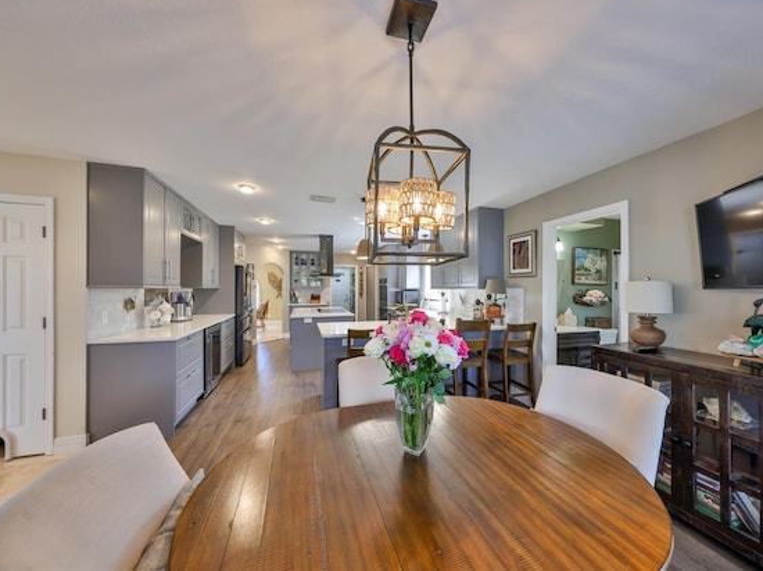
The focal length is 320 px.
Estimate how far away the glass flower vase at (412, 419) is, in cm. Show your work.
Edge pixels: (416, 392), (411, 454)
Actual size ≈ 22.5 cm
Apparent size = √((416 − 411)² + (454 − 392)²) = 62 px
Depth = focal length × actual size ÷ apparent size = 320 × 22.5 ÷ 62 = 116.1 cm
